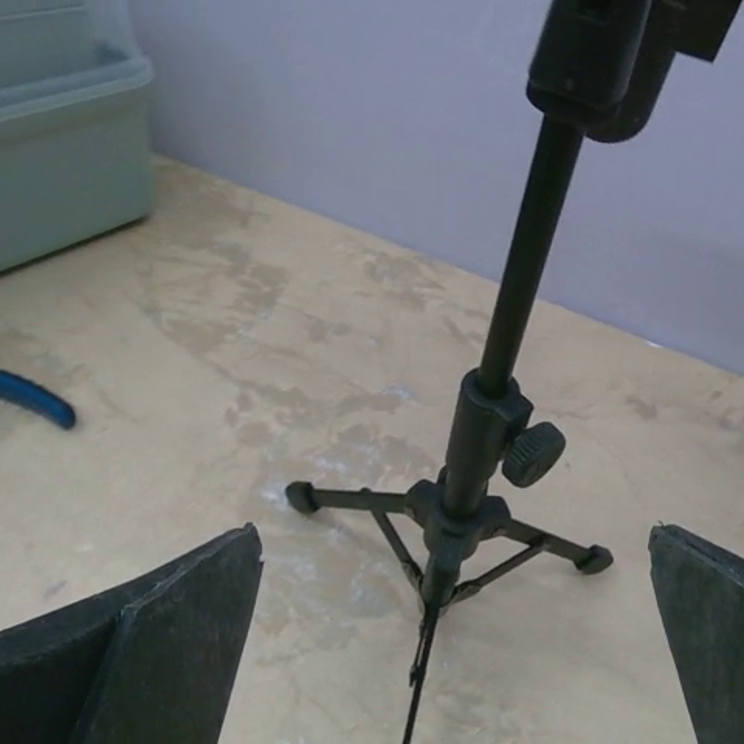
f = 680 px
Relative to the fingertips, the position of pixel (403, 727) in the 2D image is lower.
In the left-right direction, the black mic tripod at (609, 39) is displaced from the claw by 3.1 cm right.
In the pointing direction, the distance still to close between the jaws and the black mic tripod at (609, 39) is 5.2 cm.
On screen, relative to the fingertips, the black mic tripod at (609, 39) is higher.
